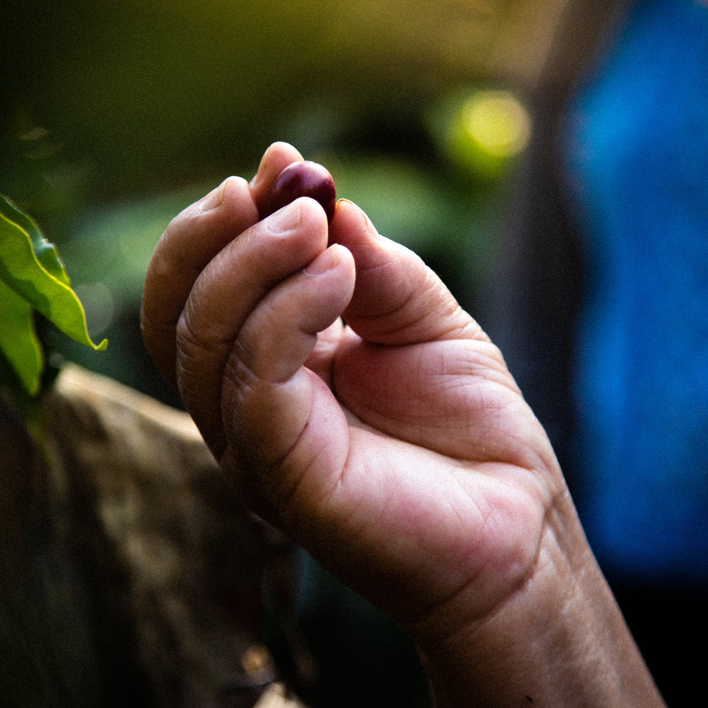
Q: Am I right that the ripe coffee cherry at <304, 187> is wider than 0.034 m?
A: no
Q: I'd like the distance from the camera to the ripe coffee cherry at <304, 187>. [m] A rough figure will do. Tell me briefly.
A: That's 0.21 m.
